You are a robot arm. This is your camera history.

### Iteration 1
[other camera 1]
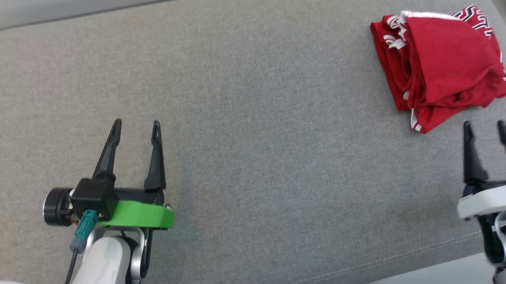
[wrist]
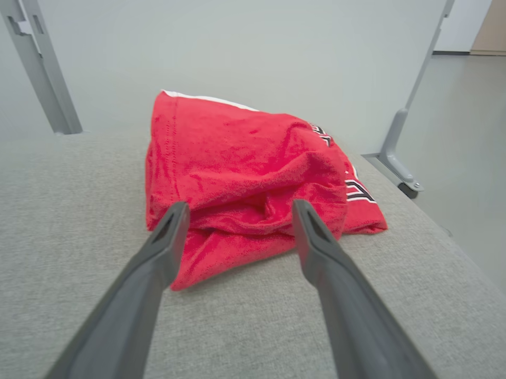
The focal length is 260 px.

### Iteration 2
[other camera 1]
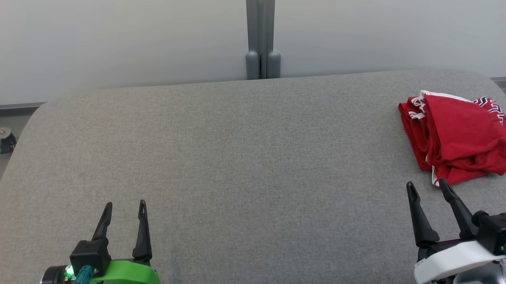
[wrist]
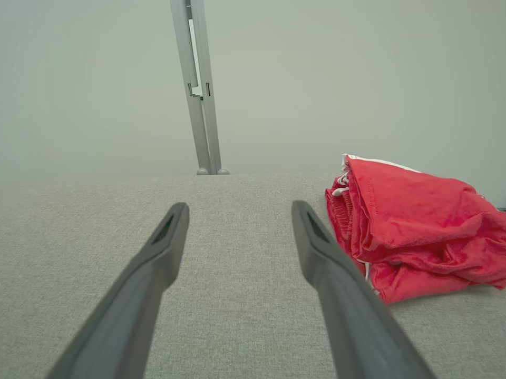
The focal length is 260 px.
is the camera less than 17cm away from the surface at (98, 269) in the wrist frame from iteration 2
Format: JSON {"result": false}
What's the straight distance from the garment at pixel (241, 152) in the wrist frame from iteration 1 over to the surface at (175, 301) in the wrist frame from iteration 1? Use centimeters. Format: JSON {"result_cm": 11.9}
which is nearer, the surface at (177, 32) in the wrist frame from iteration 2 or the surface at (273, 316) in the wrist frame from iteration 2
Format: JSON {"result": "surface at (273, 316) in the wrist frame from iteration 2"}
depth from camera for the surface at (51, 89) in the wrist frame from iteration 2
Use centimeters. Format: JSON {"result_cm": 72.1}
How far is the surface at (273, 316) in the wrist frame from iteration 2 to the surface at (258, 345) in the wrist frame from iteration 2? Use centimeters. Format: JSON {"result_cm": 3.0}
